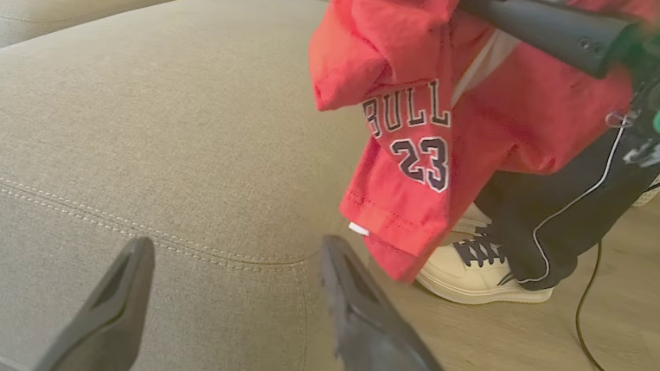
Which is farther out, pixel column 302, row 30 or pixel column 421, row 64?
Pixel column 302, row 30
So is pixel column 28, row 68 further from the camera than 760 millimetres, would you say?
Nope
Work out how far pixel column 301, row 117 is from the camera's viewpoint. In mm, please. No need to be exact. Don't use digits.
Four hundred sixty-two millimetres
How far away does pixel column 49, row 111 sit from the point where this was shot in mm? No need to be exact. Don't use digits.
Three hundred sixty-two millimetres
Estimate depth: pixel column 9, row 113. In mm, please. No need to be exact. Don't use digits.
Three hundred fifty millimetres
What distance is pixel column 471, row 92 from the camera at in mm? No need to be exact. Don't use digits.
Two hundred forty-four millimetres
Let me check the distance from pixel column 9, row 113 to pixel column 302, row 30. In mm, please. No need to be exact. Don't use digits.
Five hundred twenty-two millimetres
